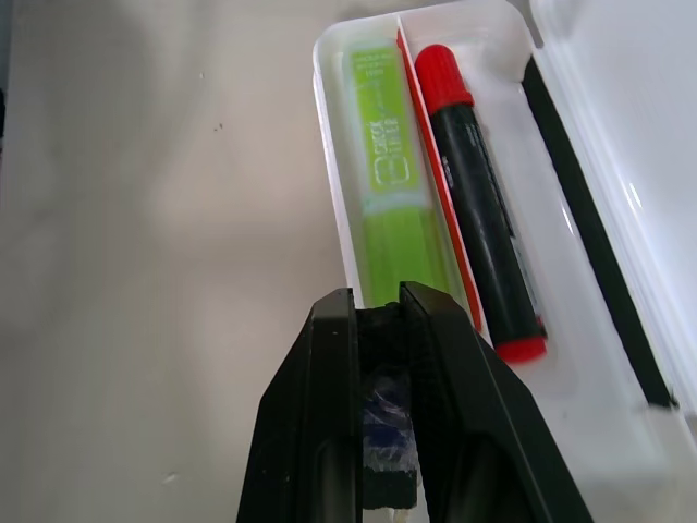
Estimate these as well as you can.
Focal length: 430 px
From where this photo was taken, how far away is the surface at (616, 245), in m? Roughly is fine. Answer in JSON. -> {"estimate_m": 0.16}
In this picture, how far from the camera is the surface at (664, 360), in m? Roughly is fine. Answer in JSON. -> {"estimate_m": 0.14}
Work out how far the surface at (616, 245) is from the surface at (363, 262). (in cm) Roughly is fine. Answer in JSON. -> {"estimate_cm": 10}
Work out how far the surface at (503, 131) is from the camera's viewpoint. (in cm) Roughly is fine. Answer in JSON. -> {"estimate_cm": 18}
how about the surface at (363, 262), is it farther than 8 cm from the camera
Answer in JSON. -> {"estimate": true}
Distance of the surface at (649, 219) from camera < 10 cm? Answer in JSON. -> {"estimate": false}
